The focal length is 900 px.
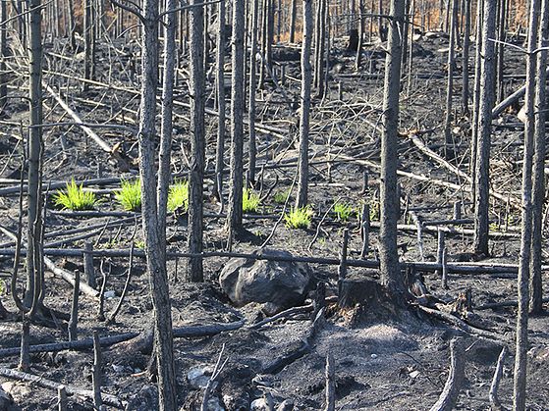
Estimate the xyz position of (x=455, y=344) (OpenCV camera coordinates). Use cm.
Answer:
(108, 83, 542)

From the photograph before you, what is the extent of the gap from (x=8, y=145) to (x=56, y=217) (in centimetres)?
533

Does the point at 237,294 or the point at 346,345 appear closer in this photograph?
the point at 346,345

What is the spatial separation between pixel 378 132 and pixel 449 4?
14669mm

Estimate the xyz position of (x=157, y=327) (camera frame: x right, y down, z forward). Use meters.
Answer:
(-0.72, 0.75, 5.55)

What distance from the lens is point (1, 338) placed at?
301 inches

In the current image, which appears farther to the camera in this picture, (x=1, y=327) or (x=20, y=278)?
(x=20, y=278)

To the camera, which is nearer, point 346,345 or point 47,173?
point 346,345

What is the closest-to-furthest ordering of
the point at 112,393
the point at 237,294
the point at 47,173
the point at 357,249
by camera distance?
the point at 112,393, the point at 237,294, the point at 357,249, the point at 47,173

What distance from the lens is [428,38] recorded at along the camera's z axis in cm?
3017

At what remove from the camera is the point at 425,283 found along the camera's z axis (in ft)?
31.0

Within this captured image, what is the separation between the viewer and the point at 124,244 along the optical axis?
10.8 meters

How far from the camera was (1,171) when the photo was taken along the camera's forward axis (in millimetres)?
14116

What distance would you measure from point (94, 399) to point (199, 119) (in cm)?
368

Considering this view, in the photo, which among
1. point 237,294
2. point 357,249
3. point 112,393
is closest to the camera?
point 112,393

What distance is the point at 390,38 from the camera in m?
7.67

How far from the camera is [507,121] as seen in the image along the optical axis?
18.4 meters

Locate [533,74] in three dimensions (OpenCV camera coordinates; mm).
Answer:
(1734, -881, 6095)

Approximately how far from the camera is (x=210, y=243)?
35.3ft

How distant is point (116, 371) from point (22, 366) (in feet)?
2.43

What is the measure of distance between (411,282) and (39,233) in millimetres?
3657

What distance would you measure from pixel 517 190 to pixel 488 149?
8.08 ft

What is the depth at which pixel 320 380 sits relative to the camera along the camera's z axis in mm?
6839
